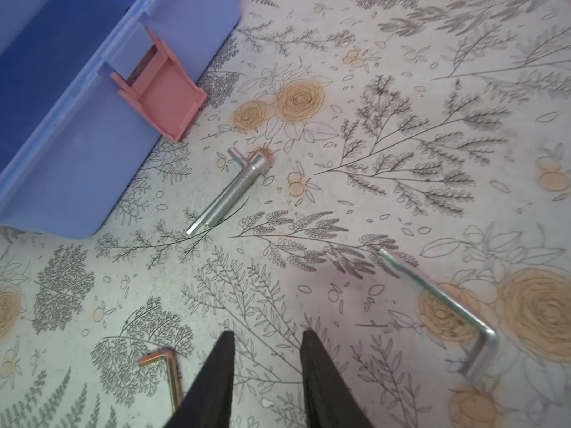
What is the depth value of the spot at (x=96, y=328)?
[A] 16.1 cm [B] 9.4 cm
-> A
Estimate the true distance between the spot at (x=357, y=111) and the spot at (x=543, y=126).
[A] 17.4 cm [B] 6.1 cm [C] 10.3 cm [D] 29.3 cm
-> C
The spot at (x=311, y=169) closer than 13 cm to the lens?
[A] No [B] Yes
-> A
